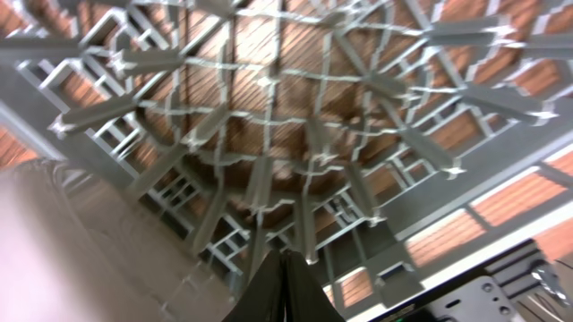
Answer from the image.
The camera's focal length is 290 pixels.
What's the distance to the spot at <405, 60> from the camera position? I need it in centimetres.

Approx. 21.4 centimetres

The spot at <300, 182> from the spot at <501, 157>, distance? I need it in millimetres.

Approx. 155 millimetres

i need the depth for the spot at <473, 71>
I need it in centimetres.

Approx. 21.4 centimetres

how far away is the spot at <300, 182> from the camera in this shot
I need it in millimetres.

Approx. 262 millimetres

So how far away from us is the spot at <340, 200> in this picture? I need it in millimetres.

Approx. 259 millimetres

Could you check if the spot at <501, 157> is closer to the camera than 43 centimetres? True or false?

True

